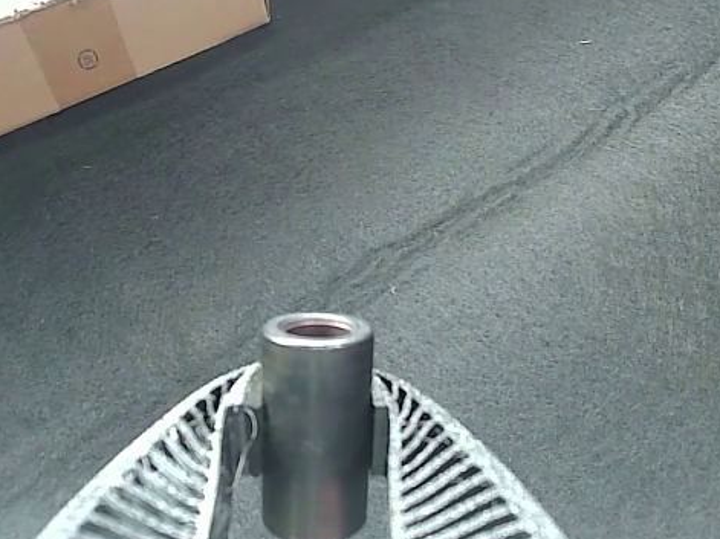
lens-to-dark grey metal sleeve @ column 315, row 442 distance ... 12 cm
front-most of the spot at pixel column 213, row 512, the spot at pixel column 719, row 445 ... The spot at pixel column 213, row 512
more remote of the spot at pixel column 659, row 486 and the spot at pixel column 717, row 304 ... The spot at pixel column 717, row 304
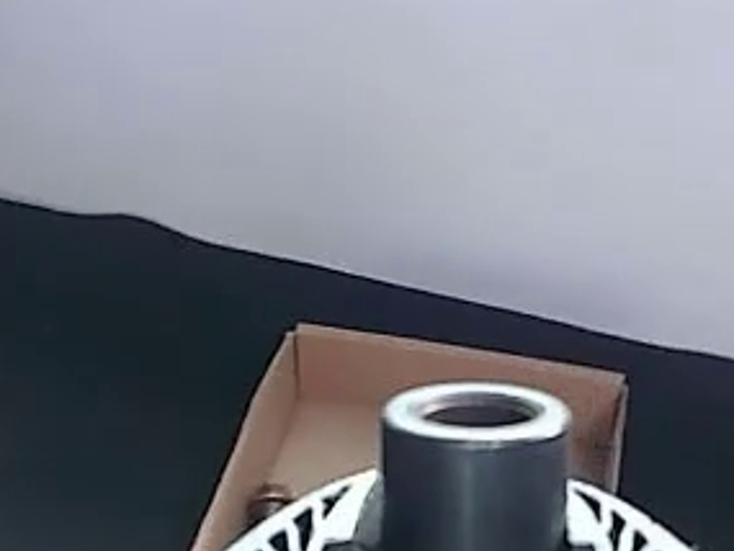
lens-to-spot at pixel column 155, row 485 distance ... 53 cm
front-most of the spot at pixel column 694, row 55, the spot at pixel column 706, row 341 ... The spot at pixel column 694, row 55
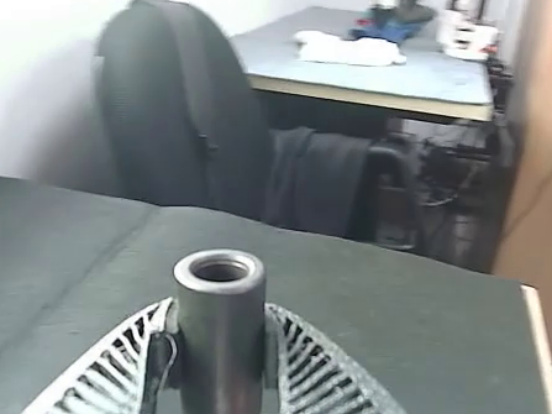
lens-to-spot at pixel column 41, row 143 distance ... 72 cm
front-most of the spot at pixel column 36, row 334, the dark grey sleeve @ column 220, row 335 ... The dark grey sleeve @ column 220, row 335
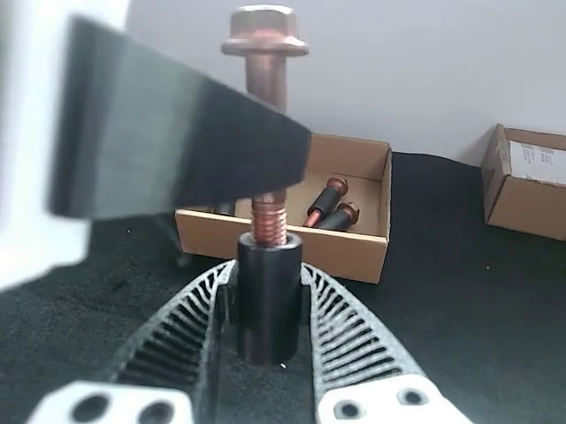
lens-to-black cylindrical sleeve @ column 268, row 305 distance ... 12 cm
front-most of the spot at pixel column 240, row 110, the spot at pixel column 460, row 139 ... The spot at pixel column 240, row 110
